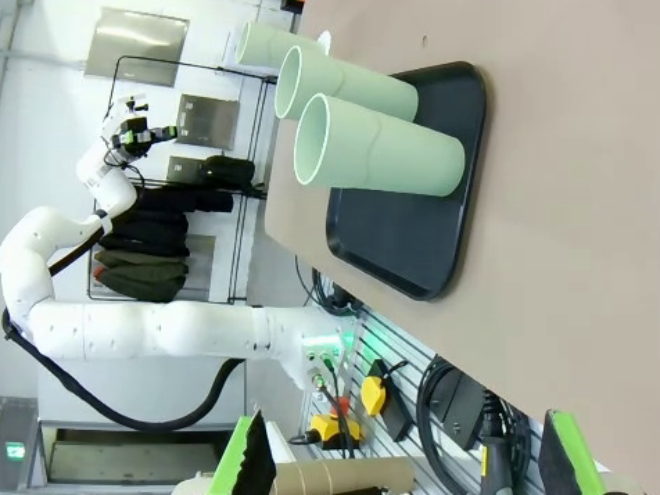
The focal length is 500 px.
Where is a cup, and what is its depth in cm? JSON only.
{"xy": [350, 144], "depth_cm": 43.0}
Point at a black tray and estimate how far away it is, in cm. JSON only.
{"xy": [401, 239], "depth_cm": 61.0}
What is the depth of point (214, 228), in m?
4.18
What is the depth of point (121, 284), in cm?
373.0
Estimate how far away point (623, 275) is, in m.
0.34
